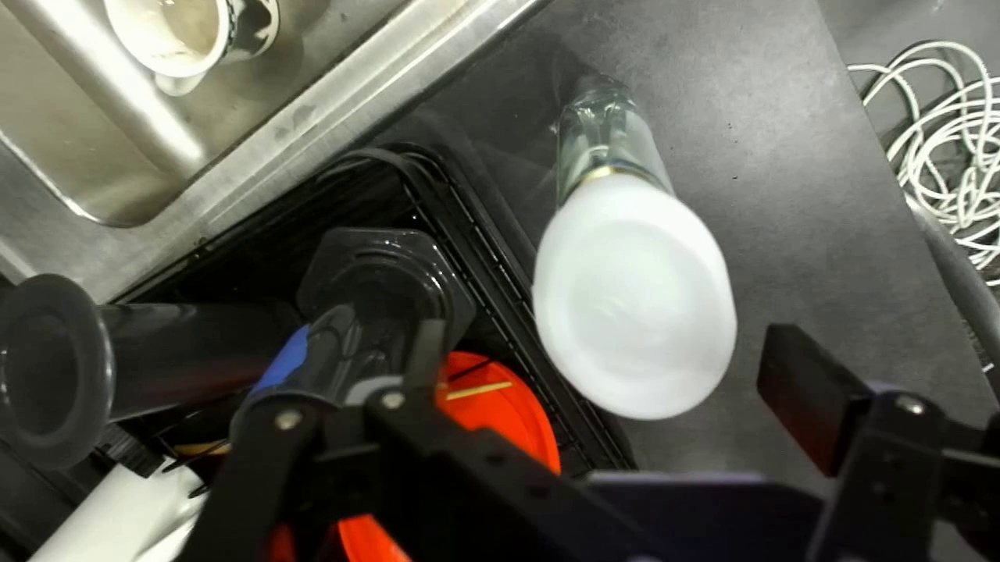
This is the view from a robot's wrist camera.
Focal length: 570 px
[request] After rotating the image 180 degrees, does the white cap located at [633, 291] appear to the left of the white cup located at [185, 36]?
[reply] yes
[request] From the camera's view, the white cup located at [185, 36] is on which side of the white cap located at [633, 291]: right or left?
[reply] left
